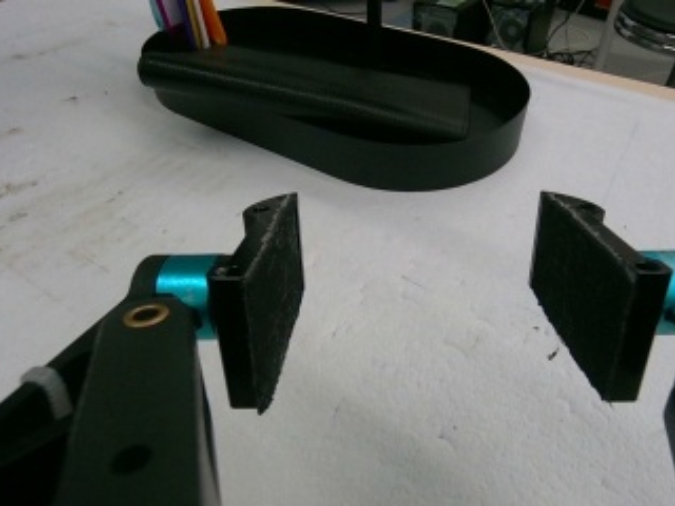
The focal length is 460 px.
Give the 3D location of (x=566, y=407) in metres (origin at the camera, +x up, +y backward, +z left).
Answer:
(-0.055, -0.155, -0.082)

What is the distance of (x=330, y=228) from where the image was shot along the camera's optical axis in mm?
236

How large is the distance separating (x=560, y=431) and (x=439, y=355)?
0.05 meters

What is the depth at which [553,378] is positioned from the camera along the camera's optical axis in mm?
164

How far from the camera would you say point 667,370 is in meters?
0.16

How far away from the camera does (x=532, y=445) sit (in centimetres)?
14.7

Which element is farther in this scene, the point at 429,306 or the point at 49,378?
the point at 429,306

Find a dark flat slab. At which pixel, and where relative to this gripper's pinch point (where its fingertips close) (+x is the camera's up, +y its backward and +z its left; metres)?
(304, 89), offset (0.099, -0.145, 0.037)

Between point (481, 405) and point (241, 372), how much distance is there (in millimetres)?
107

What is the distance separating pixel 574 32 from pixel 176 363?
99.30 inches

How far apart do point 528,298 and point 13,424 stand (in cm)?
17.9

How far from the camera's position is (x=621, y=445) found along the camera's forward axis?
14.4cm

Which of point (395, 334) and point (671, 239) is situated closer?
point (395, 334)

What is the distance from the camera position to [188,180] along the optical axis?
276 mm

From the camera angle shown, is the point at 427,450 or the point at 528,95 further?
the point at 528,95

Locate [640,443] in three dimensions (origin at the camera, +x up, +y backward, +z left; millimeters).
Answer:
(-64, -144, -102)

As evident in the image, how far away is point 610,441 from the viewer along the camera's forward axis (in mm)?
145

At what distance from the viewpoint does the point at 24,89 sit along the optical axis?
0.38 m
